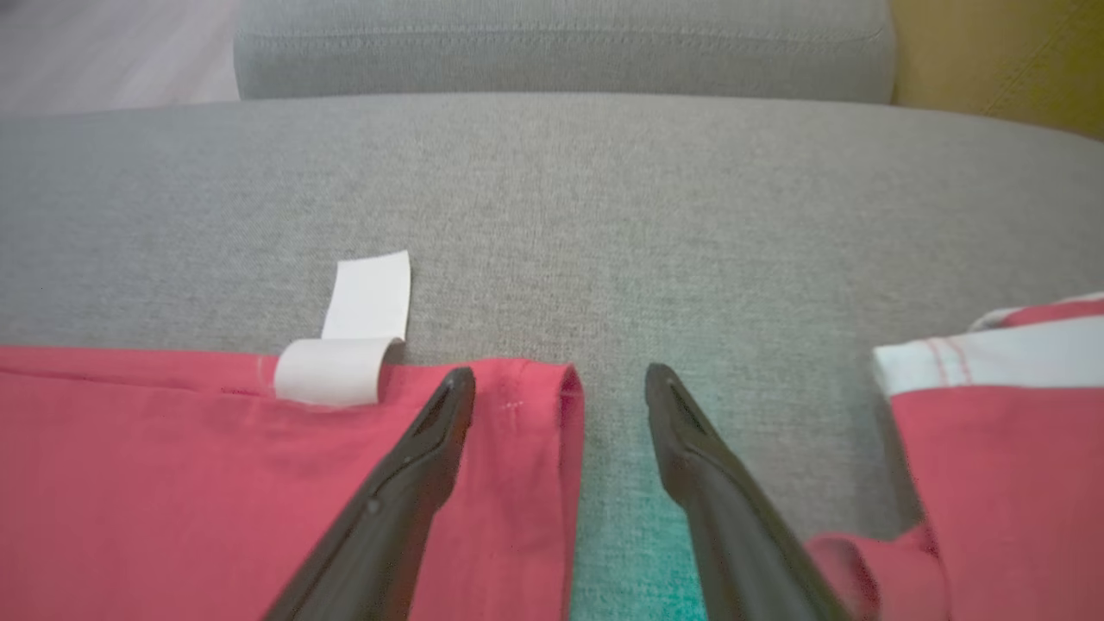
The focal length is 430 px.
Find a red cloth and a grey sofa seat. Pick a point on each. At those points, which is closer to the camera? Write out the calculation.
Red cloth: pixel (182, 479), depth: about 10.3 cm
Grey sofa seat: pixel (749, 48), depth: about 29.0 cm
Compare the depths: 10.3 < 29.0
Closer: red cloth
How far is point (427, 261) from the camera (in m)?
0.145
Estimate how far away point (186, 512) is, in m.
0.099
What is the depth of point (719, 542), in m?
0.067
